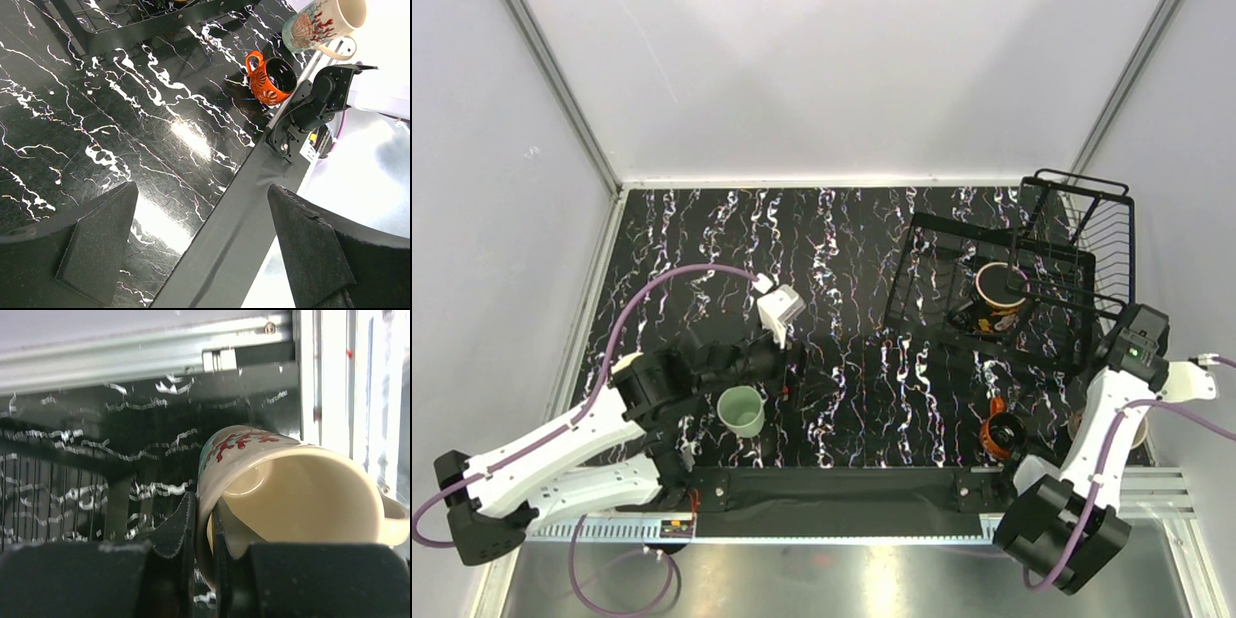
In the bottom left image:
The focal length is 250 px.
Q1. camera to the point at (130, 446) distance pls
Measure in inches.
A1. About 10.7 in from the camera.

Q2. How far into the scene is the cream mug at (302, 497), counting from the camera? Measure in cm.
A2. 18.7 cm from the camera.

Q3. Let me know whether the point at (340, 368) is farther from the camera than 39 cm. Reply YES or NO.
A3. NO

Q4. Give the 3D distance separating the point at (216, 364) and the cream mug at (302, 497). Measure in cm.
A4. Close to 16.2 cm.

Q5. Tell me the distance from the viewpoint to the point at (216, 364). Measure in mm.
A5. Its depth is about 262 mm.

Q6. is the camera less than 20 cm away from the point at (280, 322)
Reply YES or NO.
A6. NO

